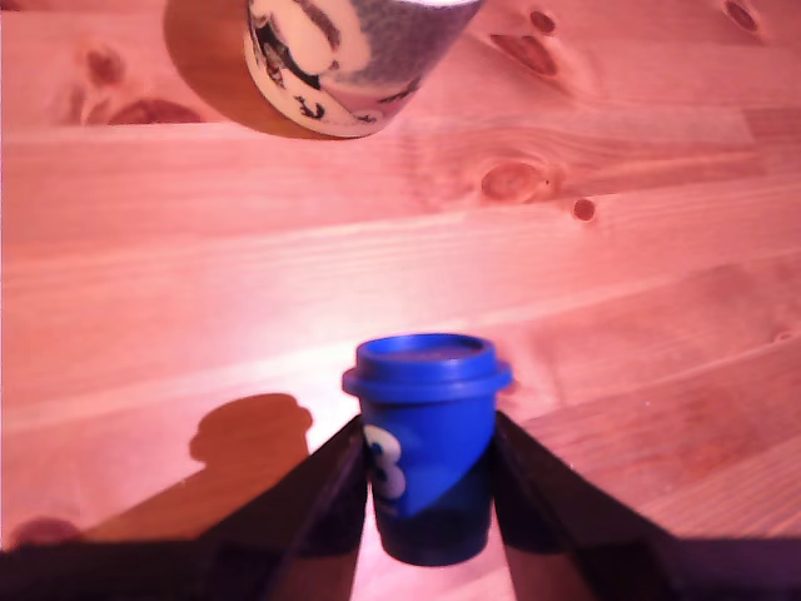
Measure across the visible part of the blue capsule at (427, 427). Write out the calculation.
Actual size ≈ 4.9 cm
Edges: (427, 333), (427, 565)
Size in the image = 565 - 333 = 232 px
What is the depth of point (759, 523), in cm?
25.7
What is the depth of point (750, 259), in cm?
30.9
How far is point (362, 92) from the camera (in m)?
0.203
